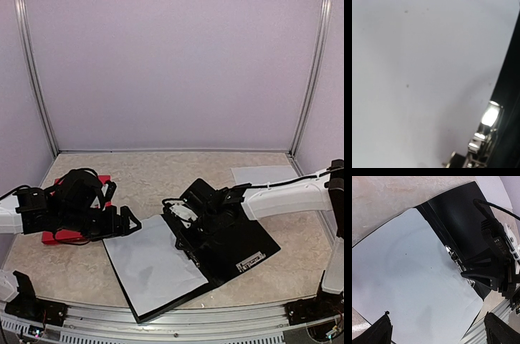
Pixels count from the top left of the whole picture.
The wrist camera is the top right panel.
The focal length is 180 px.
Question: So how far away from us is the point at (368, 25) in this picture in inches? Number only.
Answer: 5.4

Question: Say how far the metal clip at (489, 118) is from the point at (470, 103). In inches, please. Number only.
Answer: 0.7

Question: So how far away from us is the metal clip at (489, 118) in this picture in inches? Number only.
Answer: 4.6

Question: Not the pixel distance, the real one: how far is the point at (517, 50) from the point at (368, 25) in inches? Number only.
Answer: 4.6

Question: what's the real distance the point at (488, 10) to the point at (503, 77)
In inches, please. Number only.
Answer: 1.9

